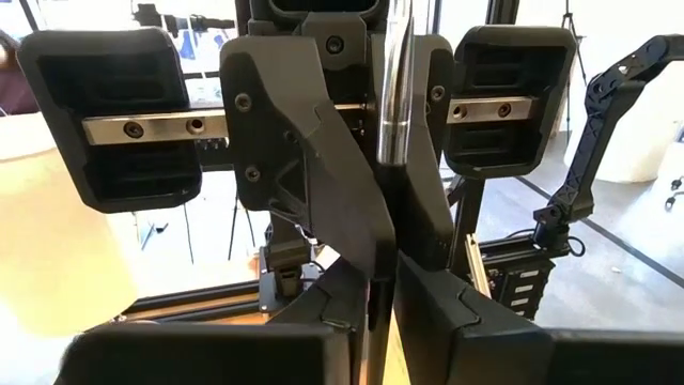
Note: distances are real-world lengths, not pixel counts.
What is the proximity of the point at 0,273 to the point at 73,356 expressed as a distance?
0.504 m

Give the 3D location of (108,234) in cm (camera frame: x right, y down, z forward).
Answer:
(-29.7, 4.8, 43.0)

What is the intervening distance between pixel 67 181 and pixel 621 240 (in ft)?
9.342

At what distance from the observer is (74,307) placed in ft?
1.398

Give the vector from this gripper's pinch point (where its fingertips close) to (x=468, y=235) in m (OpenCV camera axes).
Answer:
(0.239, 0.061, 0.588)

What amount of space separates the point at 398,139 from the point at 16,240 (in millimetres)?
469

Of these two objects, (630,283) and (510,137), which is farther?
(630,283)

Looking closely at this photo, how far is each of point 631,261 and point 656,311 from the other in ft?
1.356

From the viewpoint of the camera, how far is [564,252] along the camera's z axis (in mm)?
797

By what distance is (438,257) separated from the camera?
70mm

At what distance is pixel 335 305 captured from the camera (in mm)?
66

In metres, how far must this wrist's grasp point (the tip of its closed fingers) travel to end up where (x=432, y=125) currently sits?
0.052

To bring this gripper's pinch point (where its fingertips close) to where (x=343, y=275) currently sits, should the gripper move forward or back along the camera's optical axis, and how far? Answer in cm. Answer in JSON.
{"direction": "back", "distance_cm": 3.0}

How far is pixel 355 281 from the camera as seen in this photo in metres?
0.076

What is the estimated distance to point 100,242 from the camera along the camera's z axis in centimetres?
42.2

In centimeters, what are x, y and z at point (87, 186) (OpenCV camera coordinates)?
(-9.1, -0.3, 12.0)

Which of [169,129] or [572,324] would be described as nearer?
[169,129]

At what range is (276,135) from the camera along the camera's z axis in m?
0.116

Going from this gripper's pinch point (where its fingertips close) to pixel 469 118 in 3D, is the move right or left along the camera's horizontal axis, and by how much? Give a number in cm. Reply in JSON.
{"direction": "right", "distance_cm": 4.2}

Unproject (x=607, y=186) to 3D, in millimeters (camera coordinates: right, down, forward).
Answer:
(2220, -80, 2897)

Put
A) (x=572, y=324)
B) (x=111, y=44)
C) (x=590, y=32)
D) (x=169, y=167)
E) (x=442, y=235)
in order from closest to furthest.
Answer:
(x=442, y=235)
(x=111, y=44)
(x=169, y=167)
(x=572, y=324)
(x=590, y=32)

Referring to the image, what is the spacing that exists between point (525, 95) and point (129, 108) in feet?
0.512

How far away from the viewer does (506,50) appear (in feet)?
0.449

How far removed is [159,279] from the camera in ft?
2.456

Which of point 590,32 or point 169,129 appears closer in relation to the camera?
point 169,129

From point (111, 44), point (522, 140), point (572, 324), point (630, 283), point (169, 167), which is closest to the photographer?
point (111, 44)

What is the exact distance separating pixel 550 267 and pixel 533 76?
0.789m
